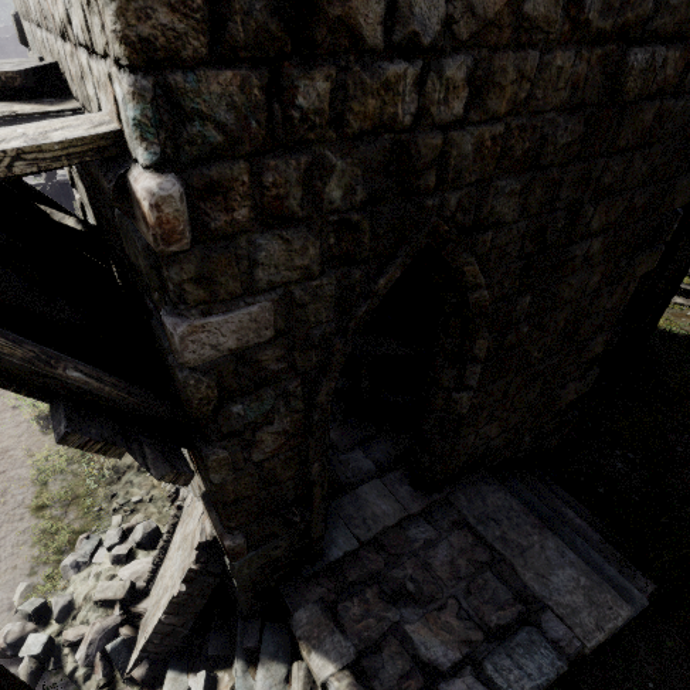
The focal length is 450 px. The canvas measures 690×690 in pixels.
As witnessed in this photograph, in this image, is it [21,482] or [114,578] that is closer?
[114,578]

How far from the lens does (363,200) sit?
3.05 m

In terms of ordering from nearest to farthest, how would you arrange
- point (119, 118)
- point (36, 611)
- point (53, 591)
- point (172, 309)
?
point (119, 118)
point (172, 309)
point (36, 611)
point (53, 591)

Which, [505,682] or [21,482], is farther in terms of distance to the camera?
[21,482]

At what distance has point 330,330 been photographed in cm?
352

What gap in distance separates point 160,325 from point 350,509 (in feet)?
12.6

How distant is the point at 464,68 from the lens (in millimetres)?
2974

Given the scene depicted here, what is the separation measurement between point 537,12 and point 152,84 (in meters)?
2.49

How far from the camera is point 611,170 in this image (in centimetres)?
452

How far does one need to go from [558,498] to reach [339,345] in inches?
236

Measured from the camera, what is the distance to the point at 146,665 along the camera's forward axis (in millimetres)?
5094

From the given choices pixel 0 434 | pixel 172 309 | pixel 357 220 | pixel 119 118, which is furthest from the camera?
pixel 0 434

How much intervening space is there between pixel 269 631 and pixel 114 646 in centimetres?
201

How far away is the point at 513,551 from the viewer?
579 cm

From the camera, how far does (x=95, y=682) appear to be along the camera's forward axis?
515 centimetres

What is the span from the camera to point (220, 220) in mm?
2552

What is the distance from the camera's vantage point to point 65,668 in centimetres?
526

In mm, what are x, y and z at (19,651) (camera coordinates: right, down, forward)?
(-4171, 3911, 5302)

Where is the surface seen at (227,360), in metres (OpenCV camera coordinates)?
(-0.83, 0.11, 3.09)

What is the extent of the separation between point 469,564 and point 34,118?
20.6 ft

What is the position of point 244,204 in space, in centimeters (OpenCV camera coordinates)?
(-58, -79, 259)

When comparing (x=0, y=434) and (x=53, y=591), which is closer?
(x=53, y=591)

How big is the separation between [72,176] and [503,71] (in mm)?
6118
